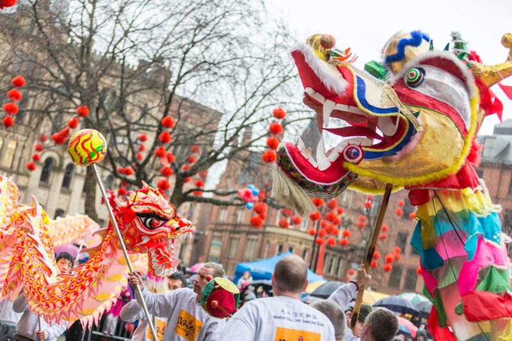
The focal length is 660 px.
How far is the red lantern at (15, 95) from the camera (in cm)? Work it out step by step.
Opposite edges: (7, 94), (22, 94)
Real size: about 27.6 cm
Size in pixels = 22 - 7 = 15 px
Depth = focal length * real size / size in pixels = 660 * 27.6 / 15 = 1214.4 cm
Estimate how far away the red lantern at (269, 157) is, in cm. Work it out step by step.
Opposite edges: (261, 156), (276, 156)
Real size: about 30.9 cm
Size in pixels = 276 - 261 = 15 px
Depth = focal length * real size / size in pixels = 660 * 30.9 / 15 = 1359.6 cm
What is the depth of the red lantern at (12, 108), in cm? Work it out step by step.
Opposite edges: (3, 108), (18, 108)
Real size: about 28.2 cm
Size in pixels = 18 - 3 = 15 px
Depth = focal length * real size / size in pixels = 660 * 28.2 / 15 = 1240.8 cm
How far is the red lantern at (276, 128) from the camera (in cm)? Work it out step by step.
Opposite edges: (268, 128), (283, 128)
Real size: about 28.9 cm
Size in pixels = 283 - 268 = 15 px
Depth = focal length * real size / size in pixels = 660 * 28.9 / 15 = 1271.6 cm
